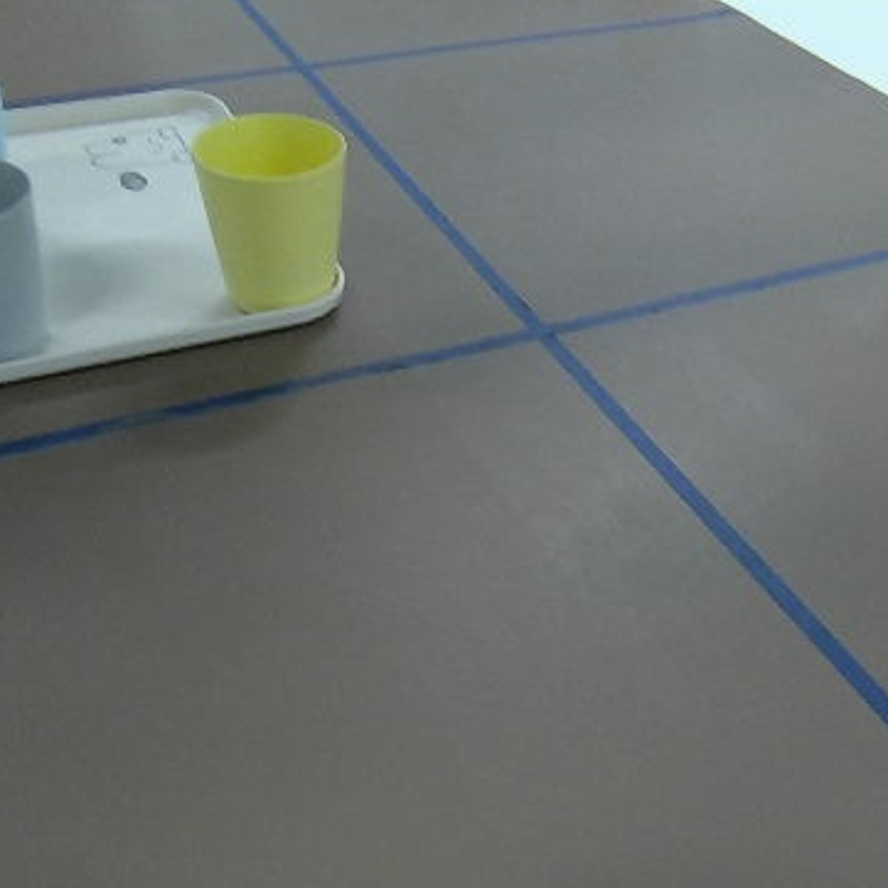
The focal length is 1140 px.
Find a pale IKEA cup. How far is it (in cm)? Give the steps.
Pixel: (266, 234)
Opposite edges: (262, 114), (300, 302)
Apparent size = sqrt((300 - 262)^2 + (302 - 114)^2) = 192 px
Real size ≈ 9.9 cm
Distance = focal length * real size / apparent size = 1140 * 9.9 / 192 = 58.8 cm
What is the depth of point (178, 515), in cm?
49.3
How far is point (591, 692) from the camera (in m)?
0.428
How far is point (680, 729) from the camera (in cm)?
41.7
